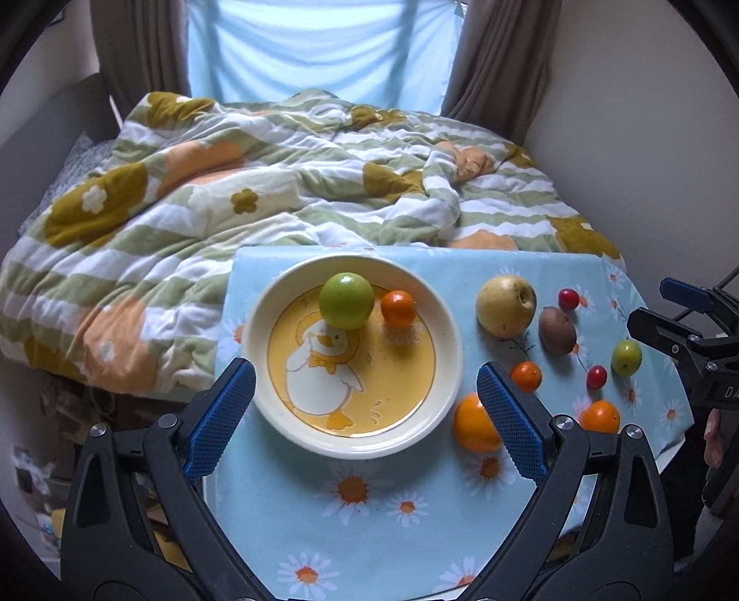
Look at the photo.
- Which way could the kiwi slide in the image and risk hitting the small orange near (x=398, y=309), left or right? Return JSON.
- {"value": "left"}
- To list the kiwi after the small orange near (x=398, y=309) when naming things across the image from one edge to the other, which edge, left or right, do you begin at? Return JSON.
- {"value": "left"}
